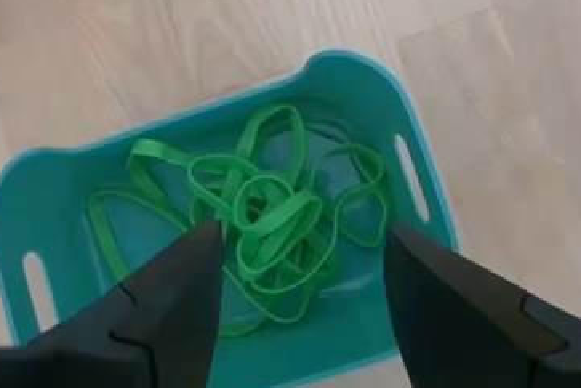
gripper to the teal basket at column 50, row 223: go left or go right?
Left

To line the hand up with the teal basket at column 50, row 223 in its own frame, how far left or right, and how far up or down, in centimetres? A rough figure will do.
10 cm left; 5 cm down

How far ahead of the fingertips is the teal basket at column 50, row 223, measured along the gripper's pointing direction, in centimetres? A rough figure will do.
9 cm

